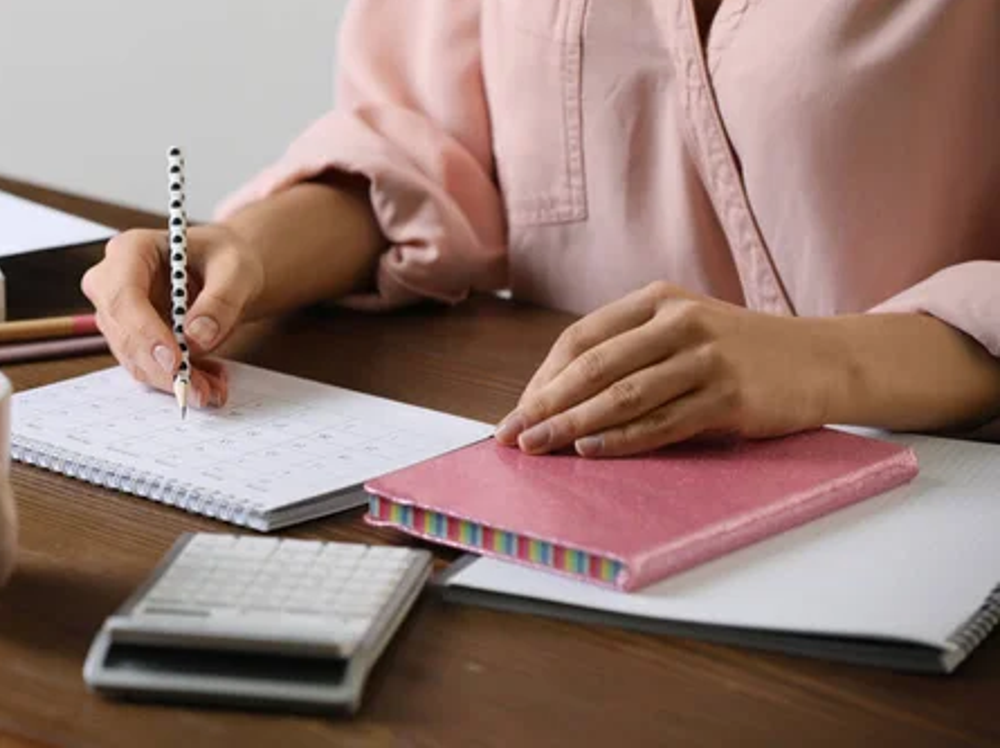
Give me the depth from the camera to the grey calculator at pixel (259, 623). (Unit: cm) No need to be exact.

That's 105 cm.

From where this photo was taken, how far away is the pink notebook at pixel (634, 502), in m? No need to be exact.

The depth is 1.18 m.

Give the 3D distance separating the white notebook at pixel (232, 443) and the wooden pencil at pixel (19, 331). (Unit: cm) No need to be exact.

Approximately 22 cm.

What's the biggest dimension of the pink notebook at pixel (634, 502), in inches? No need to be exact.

It measures roughly 9 in.

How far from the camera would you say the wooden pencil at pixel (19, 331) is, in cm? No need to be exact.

I'd say 146 cm.

